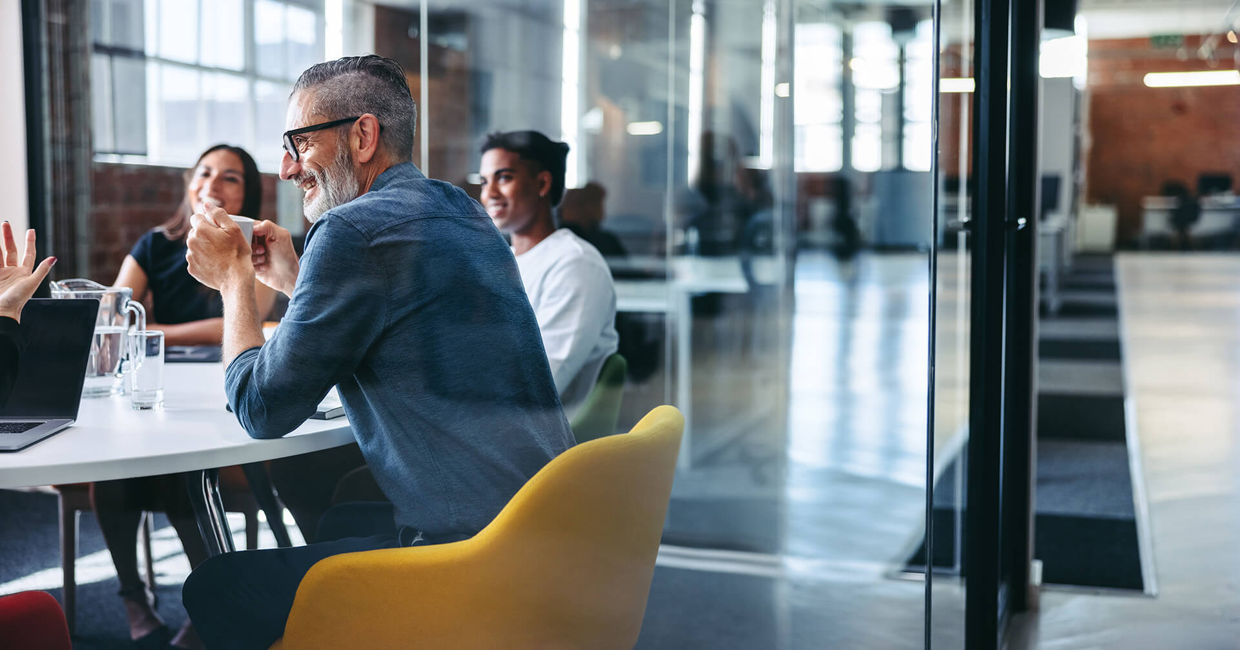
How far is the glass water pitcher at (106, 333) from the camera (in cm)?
186.7
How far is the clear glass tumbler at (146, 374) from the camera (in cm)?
171.0
